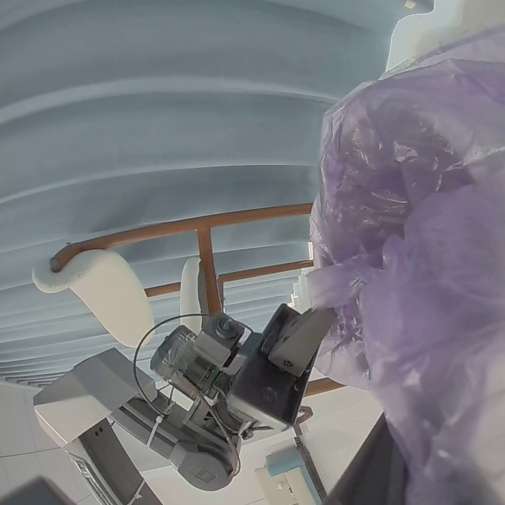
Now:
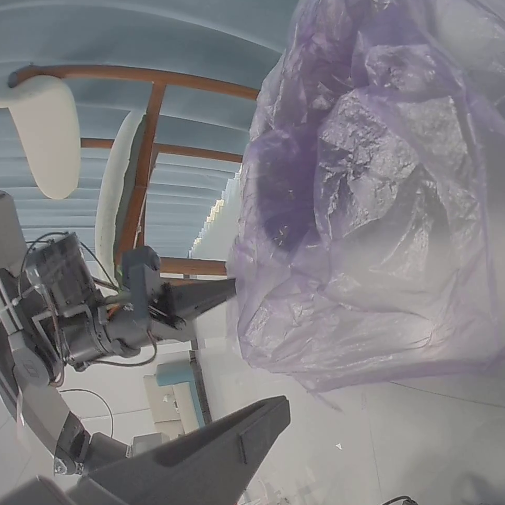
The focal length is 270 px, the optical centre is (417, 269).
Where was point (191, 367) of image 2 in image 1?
[299, 452]
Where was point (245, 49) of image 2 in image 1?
[269, 173]
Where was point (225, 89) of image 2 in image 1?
[267, 218]
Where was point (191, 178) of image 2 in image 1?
[259, 291]
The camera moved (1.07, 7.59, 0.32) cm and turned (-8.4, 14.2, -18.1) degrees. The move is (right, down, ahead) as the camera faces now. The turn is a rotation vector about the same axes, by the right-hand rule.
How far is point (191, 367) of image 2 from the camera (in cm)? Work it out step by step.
In image 1: (299, 452)
Lens distortion: too large to triangulate
Depth ≈ 273.8 cm
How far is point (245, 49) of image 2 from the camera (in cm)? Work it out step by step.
In image 1: (269, 173)
Lens distortion: too large to triangulate
Depth ≈ 47.6 cm
